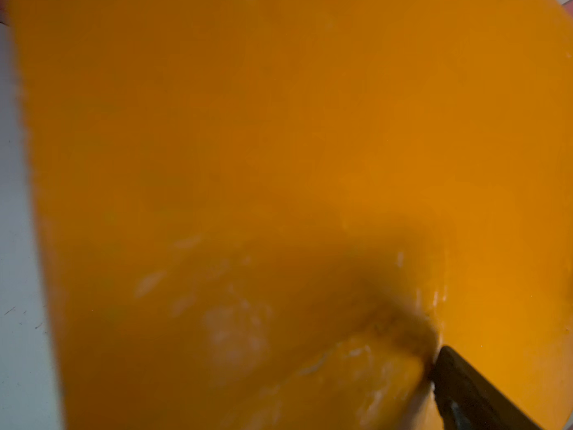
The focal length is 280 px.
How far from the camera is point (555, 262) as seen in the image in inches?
5.92

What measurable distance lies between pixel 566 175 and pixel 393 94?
0.494 ft

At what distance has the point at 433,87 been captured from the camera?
0.280 feet

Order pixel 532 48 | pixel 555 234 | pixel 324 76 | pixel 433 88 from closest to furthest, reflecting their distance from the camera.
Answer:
pixel 324 76, pixel 433 88, pixel 532 48, pixel 555 234

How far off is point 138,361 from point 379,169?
7.1cm

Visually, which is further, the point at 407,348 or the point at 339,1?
the point at 407,348

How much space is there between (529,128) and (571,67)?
68 millimetres

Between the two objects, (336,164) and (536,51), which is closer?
(336,164)

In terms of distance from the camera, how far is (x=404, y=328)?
9.2 centimetres

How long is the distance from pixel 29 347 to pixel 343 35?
0.503 meters

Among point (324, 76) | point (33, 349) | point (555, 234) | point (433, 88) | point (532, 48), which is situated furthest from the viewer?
point (33, 349)

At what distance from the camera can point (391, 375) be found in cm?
9.0

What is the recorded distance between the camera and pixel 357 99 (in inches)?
2.69

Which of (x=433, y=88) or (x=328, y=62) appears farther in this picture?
(x=433, y=88)

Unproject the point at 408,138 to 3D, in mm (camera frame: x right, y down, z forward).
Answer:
(36, -21, 80)

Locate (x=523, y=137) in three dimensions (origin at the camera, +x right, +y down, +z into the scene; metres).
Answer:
(0.108, -0.033, 0.120)

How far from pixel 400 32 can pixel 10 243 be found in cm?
52.3

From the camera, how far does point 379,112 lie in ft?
0.239

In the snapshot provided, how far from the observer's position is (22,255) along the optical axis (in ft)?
1.305

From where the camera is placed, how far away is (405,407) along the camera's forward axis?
9.4 cm

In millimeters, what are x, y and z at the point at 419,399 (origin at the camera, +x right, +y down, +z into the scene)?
(47, 60, 97)

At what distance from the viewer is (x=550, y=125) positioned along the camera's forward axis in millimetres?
135

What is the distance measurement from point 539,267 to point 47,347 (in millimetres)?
524
